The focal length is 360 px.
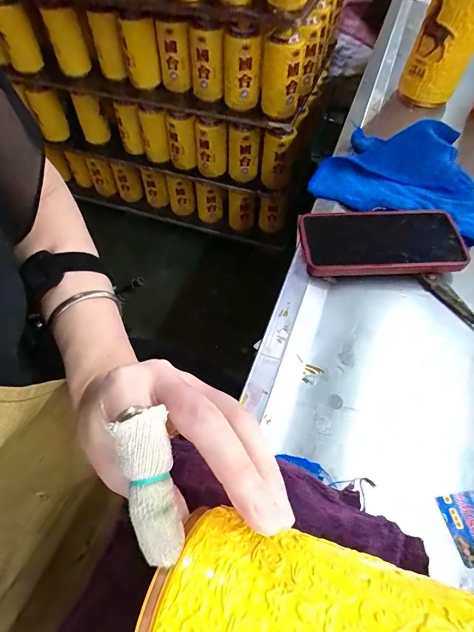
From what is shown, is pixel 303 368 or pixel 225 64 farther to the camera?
pixel 225 64

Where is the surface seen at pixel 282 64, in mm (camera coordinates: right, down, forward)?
(100, -551, 835)

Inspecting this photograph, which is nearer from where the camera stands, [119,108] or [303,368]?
[303,368]

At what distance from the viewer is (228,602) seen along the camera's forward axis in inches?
5.20

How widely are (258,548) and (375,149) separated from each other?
0.51 metres

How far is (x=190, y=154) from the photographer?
1087 millimetres

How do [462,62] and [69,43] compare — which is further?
[69,43]

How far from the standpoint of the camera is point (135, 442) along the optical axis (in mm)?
152

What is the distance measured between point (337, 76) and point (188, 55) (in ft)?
2.45

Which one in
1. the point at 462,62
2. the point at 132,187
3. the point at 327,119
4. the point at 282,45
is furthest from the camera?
the point at 327,119

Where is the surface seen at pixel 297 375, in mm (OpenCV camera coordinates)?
(54, 54, 319)

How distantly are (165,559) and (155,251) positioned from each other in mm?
1339

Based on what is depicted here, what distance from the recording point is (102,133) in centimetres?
118.1

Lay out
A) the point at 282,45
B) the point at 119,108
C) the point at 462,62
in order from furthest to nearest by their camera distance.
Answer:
the point at 119,108
the point at 282,45
the point at 462,62

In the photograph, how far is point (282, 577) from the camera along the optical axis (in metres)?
0.14

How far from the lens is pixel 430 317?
36.4cm

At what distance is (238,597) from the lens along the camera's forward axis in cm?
13.3

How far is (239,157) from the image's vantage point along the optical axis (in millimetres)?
1044

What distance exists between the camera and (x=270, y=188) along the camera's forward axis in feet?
3.59

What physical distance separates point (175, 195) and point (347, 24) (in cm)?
80.1

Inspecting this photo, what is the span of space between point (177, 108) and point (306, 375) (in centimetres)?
93.6

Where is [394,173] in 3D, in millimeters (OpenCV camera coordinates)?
(206, -184, 490)

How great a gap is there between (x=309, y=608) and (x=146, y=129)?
1.20 meters
